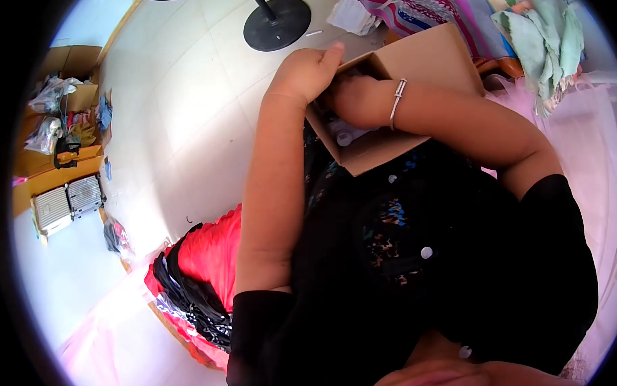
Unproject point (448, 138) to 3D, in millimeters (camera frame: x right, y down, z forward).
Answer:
(163, -66, 198)

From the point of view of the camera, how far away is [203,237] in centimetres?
75.5

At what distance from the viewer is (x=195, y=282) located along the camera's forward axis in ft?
2.47

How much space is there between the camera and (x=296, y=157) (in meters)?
0.23

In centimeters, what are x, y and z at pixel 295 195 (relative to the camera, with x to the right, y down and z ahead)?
(-1.4, 0.3, 23.4)

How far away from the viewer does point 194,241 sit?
30.40 inches

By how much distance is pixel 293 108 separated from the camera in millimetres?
224

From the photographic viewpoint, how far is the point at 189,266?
0.77 meters

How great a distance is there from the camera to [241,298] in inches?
8.08

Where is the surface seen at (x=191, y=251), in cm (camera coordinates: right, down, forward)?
(-49.7, 23.8, 74.8)

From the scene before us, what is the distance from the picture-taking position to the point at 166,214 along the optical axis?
135.8cm

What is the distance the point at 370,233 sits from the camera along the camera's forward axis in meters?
0.17
